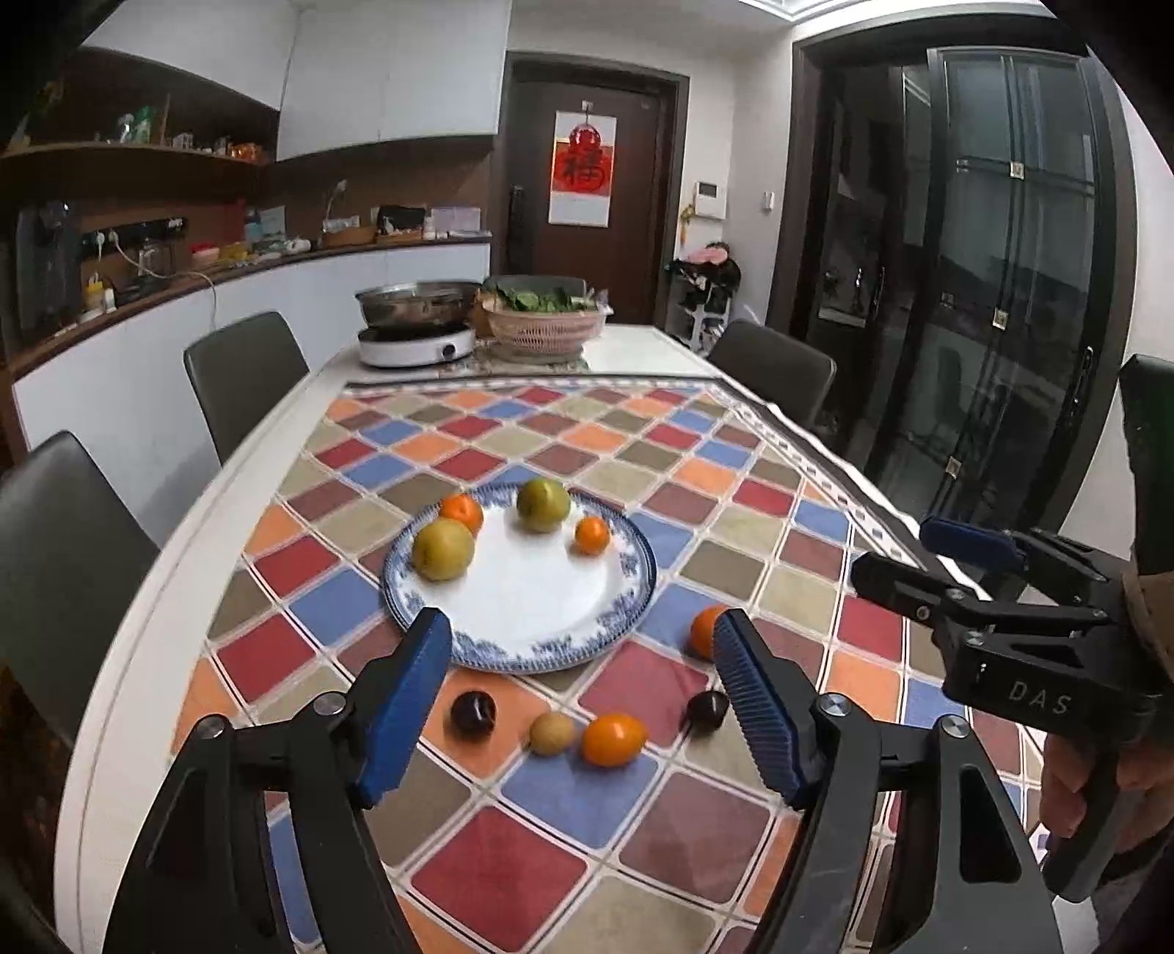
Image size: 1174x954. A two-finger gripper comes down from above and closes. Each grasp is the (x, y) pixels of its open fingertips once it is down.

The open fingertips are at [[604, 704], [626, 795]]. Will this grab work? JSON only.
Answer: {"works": true}

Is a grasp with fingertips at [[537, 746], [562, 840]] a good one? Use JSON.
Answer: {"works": false, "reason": "misses"}

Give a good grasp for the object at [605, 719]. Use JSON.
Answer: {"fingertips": [[590, 714], [634, 784]]}

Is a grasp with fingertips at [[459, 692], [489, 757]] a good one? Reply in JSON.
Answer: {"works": true}

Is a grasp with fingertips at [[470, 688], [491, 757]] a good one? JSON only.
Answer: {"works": true}

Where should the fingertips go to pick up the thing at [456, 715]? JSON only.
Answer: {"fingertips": [[436, 727], [515, 713]]}

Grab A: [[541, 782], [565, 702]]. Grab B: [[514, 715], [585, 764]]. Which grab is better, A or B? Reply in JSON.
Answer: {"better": "A", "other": "blocked"}

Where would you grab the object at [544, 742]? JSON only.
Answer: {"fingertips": [[548, 779], [556, 704]]}

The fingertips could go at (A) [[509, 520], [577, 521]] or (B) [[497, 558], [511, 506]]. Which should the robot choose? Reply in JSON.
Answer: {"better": "A", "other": "slips"}

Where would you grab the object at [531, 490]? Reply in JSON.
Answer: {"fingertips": [[509, 514], [576, 509]]}

